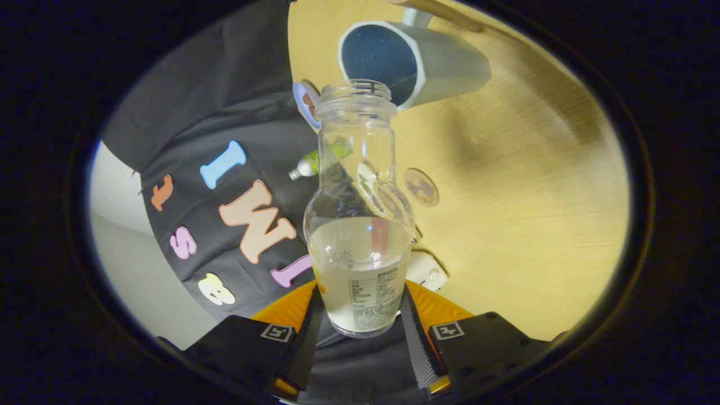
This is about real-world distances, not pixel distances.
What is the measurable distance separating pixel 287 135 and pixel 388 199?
0.91m

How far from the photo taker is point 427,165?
304 mm

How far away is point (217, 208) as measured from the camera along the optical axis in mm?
746

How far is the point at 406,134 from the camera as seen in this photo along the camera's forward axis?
29.4cm

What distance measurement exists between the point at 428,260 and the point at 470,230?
17.4 centimetres

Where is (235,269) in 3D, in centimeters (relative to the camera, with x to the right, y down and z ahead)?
(-70.3, 37.0, 77.1)

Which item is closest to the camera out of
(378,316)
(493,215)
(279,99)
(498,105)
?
(378,316)

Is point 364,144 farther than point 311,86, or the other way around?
point 311,86

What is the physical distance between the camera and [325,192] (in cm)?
9.1

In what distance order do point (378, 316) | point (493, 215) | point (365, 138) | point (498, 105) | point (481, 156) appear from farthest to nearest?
point (493, 215)
point (481, 156)
point (498, 105)
point (378, 316)
point (365, 138)

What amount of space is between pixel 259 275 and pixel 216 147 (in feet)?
2.75

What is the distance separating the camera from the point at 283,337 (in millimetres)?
60

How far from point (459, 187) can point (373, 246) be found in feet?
0.82

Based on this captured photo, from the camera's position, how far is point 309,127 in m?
0.81

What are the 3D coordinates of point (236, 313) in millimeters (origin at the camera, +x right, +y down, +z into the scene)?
(-811, 745, 758)

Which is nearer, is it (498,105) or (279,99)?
(498,105)

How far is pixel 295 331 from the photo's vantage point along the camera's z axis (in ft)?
0.23

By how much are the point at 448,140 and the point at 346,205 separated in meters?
0.23

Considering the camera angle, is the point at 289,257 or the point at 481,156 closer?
the point at 481,156

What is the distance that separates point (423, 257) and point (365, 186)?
423 millimetres

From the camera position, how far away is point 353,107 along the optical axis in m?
0.07

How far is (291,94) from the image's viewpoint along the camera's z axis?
2.494 ft

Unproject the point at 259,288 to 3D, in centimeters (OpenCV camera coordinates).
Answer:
(-58.0, 49.1, 79.7)
